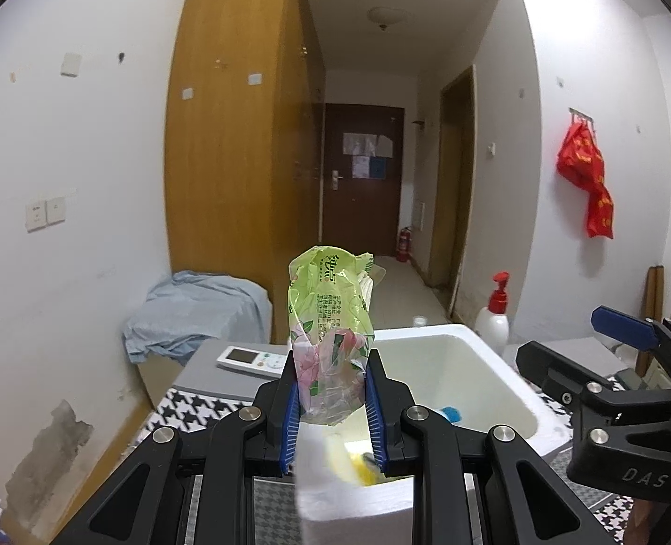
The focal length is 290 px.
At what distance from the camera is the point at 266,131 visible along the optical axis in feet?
3.802

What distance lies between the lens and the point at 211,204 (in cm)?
127.1

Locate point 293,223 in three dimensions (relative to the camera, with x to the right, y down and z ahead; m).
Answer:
(-0.275, -0.328, 1.892)

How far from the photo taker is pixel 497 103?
4.459 ft

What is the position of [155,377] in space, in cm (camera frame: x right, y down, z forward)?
(-75.9, 43.5, 99.3)

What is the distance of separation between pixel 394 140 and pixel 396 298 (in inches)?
84.06

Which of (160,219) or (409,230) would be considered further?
(409,230)

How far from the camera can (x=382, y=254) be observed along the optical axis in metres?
3.907

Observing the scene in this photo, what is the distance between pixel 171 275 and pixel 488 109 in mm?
2182

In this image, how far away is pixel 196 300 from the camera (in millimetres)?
1184

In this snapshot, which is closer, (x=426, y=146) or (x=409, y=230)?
(x=426, y=146)

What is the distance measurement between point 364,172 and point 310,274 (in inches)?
146.04

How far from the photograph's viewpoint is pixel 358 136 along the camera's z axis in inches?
134.88

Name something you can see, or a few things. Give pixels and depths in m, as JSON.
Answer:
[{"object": "green tissue pack", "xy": [330, 328], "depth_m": 0.108}]

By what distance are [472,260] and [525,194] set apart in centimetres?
73.1

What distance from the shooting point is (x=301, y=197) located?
2146 millimetres

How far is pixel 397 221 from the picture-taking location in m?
3.761

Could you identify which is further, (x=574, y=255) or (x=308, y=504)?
(x=574, y=255)
